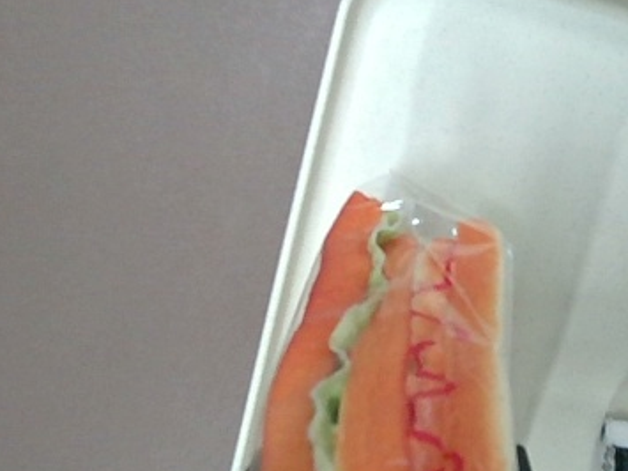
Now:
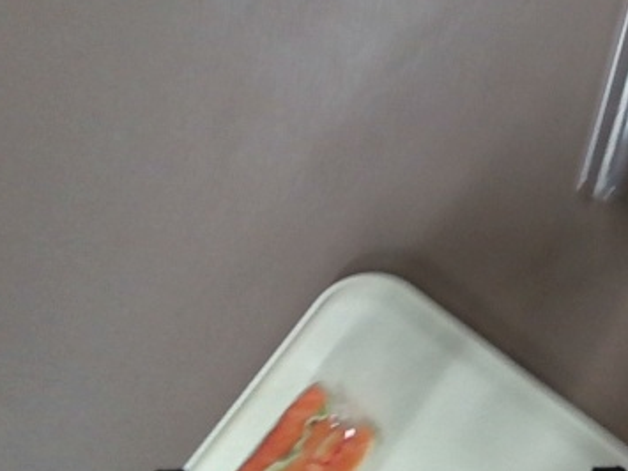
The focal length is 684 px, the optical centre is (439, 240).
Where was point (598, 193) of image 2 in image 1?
out of view
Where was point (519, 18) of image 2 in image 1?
out of view
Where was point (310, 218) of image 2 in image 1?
out of view
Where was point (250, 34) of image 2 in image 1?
out of view
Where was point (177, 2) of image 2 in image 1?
out of view
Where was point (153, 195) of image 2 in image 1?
out of view
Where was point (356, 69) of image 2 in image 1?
out of view
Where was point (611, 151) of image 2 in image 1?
out of view
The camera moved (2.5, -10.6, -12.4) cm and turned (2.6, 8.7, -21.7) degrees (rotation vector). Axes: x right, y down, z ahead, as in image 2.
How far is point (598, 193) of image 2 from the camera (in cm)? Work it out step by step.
Match in image 1: out of view, so can't triangulate
Estimated depth ≈ 35.3 cm
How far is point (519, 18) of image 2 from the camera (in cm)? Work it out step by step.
Match in image 1: out of view, so can't triangulate
Estimated depth ≈ 33.3 cm
